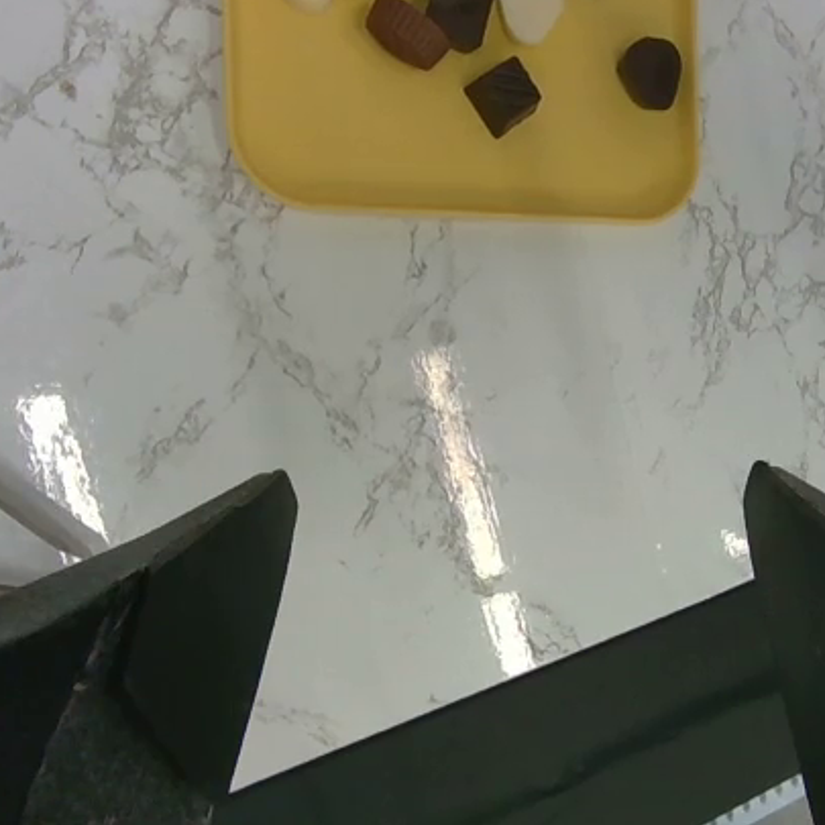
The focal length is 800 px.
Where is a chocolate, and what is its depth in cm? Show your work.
Position in the image: (504, 94)
Opposite edges: (478, 114), (531, 79)
Apparent span = sqrt((531 - 478)**2 + (114 - 79)**2) = 64 px
Real span ~ 2.8 cm
Distance from the camera = focal length * real span / apparent span = 800 * 2.8 / 64 = 35.0 cm
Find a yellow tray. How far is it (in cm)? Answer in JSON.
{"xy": [337, 125], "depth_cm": 34.4}
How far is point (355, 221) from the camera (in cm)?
35.1
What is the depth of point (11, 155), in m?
0.305
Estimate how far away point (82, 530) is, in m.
0.317
